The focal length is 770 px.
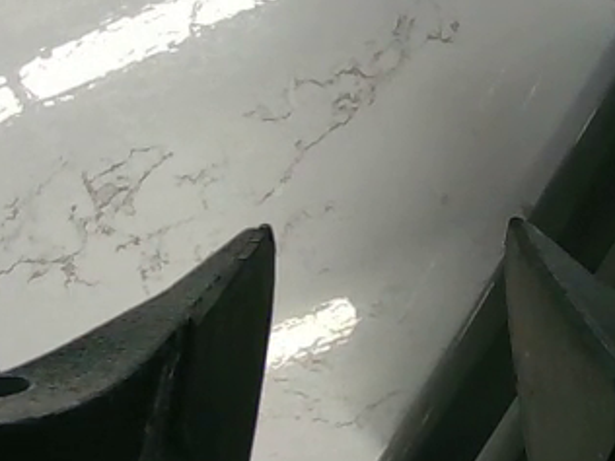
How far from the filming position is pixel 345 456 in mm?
297

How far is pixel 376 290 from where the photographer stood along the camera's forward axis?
27.7cm

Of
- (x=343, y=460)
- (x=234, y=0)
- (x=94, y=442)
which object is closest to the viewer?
(x=94, y=442)

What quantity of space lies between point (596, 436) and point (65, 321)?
23.2 centimetres

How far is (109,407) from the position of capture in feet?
0.24

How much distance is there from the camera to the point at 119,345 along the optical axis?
9.3cm

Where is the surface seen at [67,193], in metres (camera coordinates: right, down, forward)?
(-0.081, -0.013, 0.269)

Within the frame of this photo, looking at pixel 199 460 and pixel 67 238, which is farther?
pixel 67 238

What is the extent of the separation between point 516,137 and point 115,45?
13.8 cm

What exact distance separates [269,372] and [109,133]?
0.10 meters

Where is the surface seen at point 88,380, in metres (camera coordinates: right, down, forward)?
(-0.022, 0.015, 0.081)

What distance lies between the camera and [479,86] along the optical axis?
25.3 centimetres

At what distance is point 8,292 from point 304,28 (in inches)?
5.43

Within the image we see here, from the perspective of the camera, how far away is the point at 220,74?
0.836 ft

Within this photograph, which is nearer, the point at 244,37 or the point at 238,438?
the point at 238,438

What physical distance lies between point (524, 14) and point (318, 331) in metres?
0.13

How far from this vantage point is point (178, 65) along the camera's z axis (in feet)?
0.83

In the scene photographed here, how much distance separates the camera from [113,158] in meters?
0.27

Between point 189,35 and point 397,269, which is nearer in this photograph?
point 189,35

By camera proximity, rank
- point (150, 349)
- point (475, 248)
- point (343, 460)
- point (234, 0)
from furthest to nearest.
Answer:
point (343, 460), point (475, 248), point (234, 0), point (150, 349)

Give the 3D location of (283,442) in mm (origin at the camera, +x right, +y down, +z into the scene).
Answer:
(-8, 78, 296)

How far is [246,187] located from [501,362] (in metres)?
0.12

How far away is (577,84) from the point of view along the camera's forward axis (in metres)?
0.25
